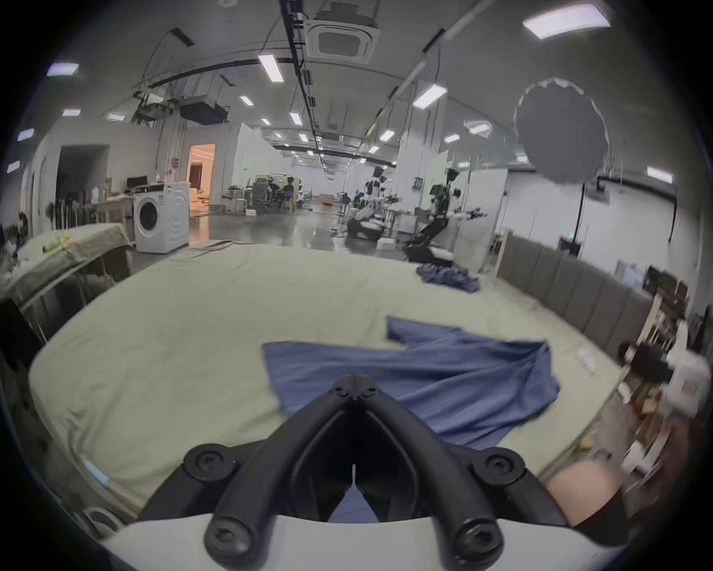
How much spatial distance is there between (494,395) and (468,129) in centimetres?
954.6

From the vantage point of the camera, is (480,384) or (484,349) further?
(484,349)

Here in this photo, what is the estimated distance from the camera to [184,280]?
1.729 feet

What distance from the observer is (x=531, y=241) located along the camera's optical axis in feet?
3.439

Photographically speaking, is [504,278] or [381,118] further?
[381,118]

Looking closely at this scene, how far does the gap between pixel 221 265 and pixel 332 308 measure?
1.625 ft

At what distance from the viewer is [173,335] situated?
316 mm

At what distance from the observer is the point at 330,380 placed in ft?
1.042

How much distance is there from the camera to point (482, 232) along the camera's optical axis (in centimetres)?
281.5

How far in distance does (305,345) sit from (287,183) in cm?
749.8

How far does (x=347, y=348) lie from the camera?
405 mm

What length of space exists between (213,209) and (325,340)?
7.684 metres

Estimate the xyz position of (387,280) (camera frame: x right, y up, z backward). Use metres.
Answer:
(0.125, 0.023, -0.839)

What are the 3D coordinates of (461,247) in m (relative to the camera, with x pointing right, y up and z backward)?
(1.862, 0.694, -3.418)

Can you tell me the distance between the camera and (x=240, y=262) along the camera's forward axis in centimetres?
74.9

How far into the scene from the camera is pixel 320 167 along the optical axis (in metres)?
7.014

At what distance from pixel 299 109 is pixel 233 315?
8268mm

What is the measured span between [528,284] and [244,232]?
4.155 metres

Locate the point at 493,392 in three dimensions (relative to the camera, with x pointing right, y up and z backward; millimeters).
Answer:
(267, -206, -321)

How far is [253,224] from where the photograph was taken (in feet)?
14.405

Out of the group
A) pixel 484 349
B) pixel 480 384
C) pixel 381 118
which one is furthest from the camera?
pixel 381 118

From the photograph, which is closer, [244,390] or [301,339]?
[244,390]

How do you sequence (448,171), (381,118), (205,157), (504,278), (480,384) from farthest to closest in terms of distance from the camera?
(381,118) → (205,157) → (448,171) → (504,278) → (480,384)
